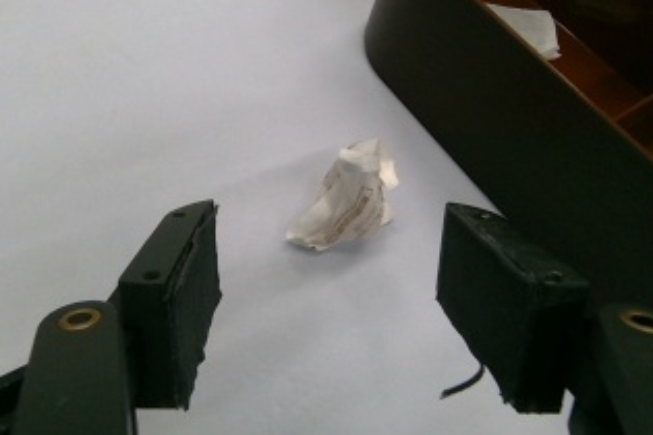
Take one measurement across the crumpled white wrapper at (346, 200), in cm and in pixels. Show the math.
Actual span ~ 2.7 cm
Edges: (322, 184), (382, 224)
Span in pixels = sqrt((382 - 322)**2 + (224 - 184)**2) = 72 px
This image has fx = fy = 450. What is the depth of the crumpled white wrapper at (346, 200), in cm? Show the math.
Depth = focal length * actual span / span in pixels = 450 * 2.7 / 72 = 16.9 cm
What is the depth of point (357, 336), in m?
0.161
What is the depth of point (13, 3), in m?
0.212
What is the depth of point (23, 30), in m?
0.205
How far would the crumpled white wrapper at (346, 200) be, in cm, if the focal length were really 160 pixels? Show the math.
Depth = focal length * actual span / span in pixels = 160 * 2.7 / 72 = 6.0 cm
